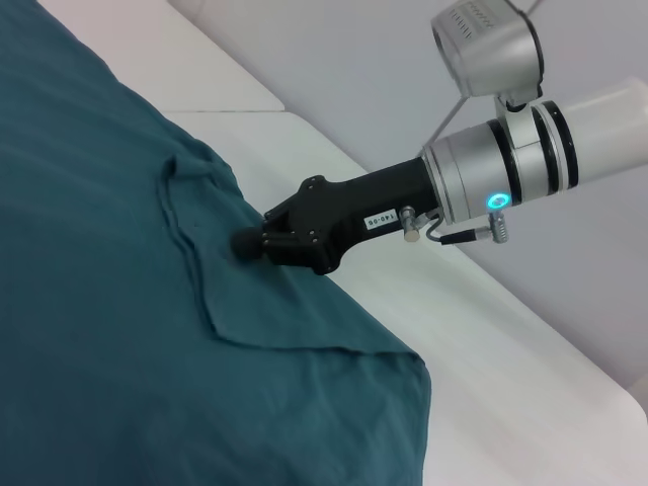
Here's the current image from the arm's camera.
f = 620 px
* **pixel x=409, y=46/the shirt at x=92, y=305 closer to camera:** the shirt at x=92, y=305
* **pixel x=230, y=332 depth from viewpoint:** 389 millimetres
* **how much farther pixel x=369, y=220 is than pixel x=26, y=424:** 183 millimetres
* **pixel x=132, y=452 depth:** 282 millimetres
